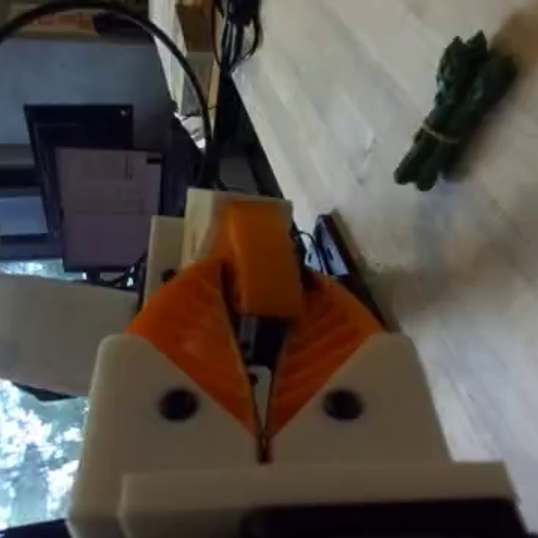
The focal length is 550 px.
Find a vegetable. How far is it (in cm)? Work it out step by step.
Location: (453, 90)
Edges: (407, 184), (489, 47)
Span in pixels = sqrt((489 - 407)^2 + (184 - 47)^2) = 160 px
True span: about 9.0 cm
Depth = focal length * true span / span in pixels = 550 * 9.0 / 160 = 30.9 cm
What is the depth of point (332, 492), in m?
0.105
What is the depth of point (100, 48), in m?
2.821
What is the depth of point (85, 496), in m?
0.117
